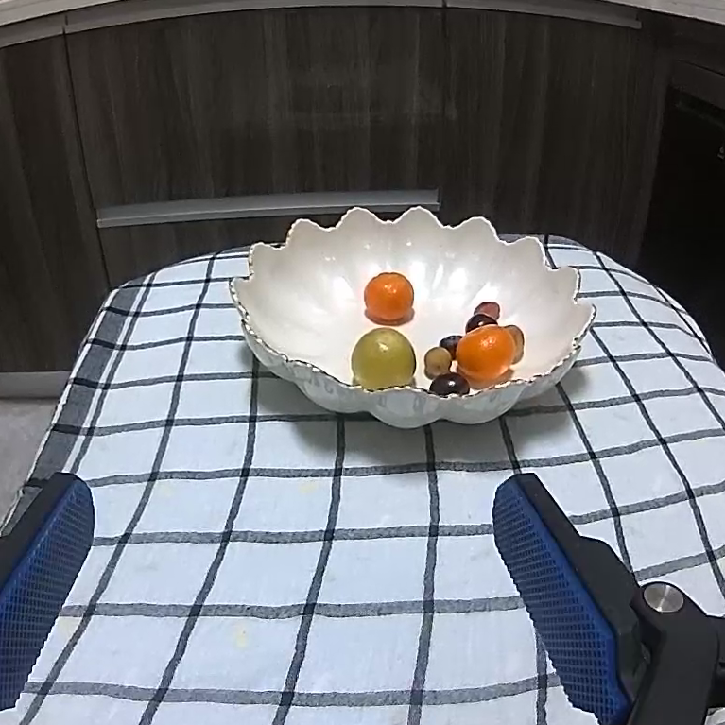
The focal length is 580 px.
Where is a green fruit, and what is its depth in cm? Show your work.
Pixel: (381, 356)
Opposite edges: (352, 359), (415, 359)
Size in the image = 415 − 352 = 63 px
Real size ≈ 4.6 cm
Distance from the camera = focal length × real size ÷ size in the image = 580 × 4.6 ÷ 63 = 42.3 cm
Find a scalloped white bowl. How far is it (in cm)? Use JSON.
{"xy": [297, 301], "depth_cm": 51.7}
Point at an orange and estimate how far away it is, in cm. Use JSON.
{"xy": [486, 352], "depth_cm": 41.3}
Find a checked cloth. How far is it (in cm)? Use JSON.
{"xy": [291, 689], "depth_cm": 24.3}
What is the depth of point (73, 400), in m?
0.432
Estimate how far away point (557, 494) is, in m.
0.336
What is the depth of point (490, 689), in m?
0.231
